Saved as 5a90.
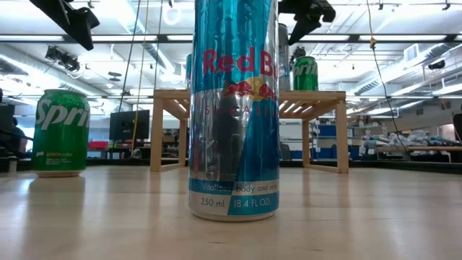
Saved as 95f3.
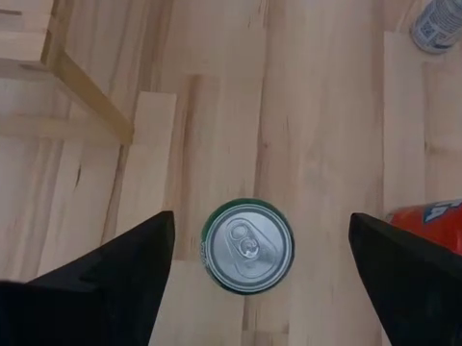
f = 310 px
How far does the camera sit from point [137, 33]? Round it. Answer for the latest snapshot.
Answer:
36 centimetres
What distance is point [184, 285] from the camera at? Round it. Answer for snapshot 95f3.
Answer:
31 centimetres
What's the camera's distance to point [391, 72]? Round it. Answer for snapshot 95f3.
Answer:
35 centimetres
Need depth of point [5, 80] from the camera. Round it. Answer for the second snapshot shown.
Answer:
35 centimetres
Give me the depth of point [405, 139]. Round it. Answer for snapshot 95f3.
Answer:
34 centimetres
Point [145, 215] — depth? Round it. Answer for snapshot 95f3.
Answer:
32 centimetres
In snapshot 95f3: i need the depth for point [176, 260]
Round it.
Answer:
31 centimetres
